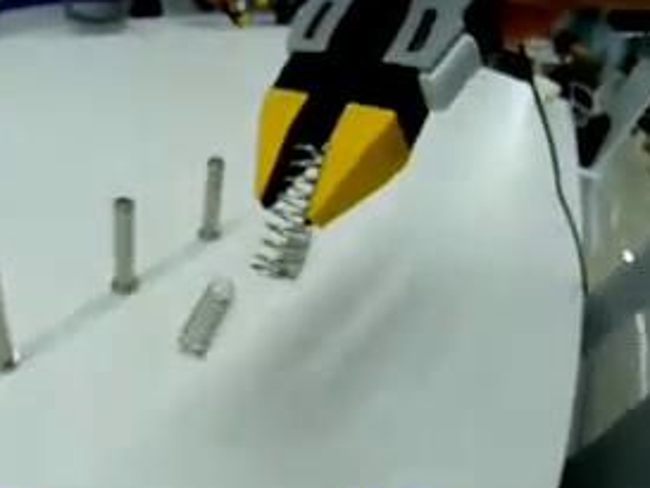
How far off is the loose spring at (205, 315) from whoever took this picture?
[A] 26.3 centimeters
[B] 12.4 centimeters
[A] 26.3 centimeters
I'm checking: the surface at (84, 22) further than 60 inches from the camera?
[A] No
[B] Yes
[A] No
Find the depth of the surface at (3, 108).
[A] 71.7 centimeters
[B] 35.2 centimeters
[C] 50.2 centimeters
[C] 50.2 centimeters
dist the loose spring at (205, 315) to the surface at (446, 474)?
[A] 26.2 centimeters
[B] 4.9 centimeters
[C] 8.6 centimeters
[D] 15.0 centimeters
[D] 15.0 centimeters
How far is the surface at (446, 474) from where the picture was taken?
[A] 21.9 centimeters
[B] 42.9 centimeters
[A] 21.9 centimeters
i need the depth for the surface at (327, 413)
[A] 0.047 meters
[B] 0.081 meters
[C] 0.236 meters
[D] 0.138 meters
[C] 0.236 meters
